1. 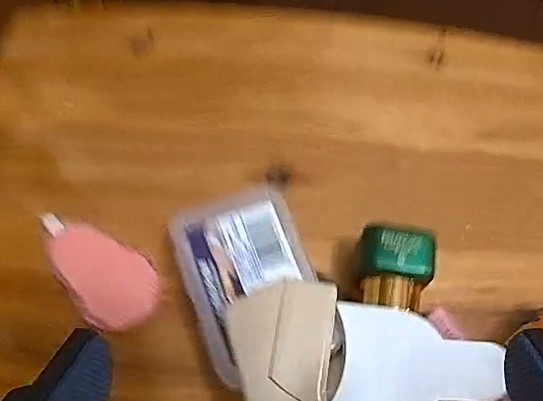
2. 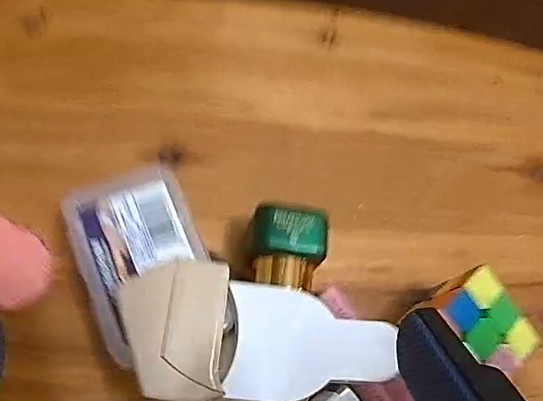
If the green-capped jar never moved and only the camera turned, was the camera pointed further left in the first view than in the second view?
yes
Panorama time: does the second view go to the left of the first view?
no
